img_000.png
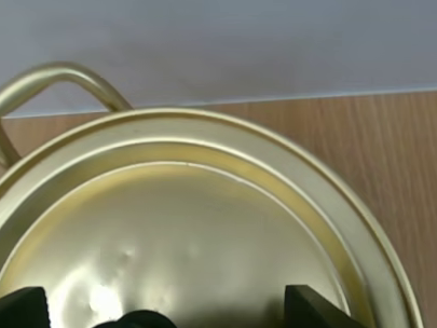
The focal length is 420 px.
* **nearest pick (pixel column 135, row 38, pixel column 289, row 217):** Pixel column 289, row 217
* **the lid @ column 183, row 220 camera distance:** 143 millimetres
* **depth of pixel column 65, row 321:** 139 millimetres
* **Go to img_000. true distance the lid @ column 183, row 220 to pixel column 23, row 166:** 64 millimetres
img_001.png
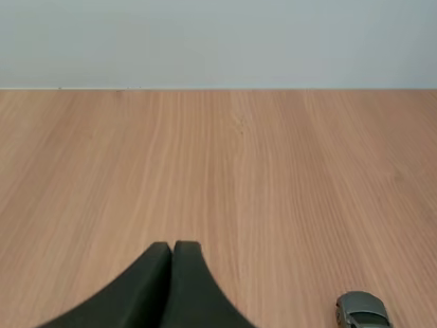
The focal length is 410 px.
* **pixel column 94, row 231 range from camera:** 303 millimetres
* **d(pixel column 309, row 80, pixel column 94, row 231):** 307 millimetres
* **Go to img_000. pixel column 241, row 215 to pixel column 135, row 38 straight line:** 90 millimetres
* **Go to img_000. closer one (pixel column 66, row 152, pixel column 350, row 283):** Pixel column 350, row 283
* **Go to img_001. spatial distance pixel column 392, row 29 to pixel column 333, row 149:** 167 millimetres
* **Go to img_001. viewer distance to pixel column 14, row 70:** 472 millimetres
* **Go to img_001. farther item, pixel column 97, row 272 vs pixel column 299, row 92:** Pixel column 299, row 92
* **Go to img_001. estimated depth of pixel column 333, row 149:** 388 millimetres
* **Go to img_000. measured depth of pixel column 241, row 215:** 141 millimetres
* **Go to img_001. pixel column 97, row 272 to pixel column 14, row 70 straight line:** 311 millimetres
